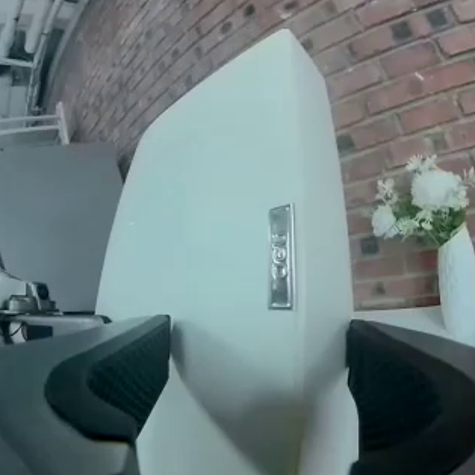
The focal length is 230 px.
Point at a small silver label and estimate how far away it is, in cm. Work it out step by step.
Location: (280, 259)
Edges: (282, 206), (282, 309)
Size in the image = 309 - 206 = 103 px
True size ≈ 3.4 cm
Distance from the camera = focal length × true size / size in the image = 230 × 3.4 / 103 = 7.6 cm
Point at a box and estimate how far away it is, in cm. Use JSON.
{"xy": [236, 316], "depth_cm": 7.6}
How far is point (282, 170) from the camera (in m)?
0.085
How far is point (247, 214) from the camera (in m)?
0.088
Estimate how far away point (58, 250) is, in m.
0.627
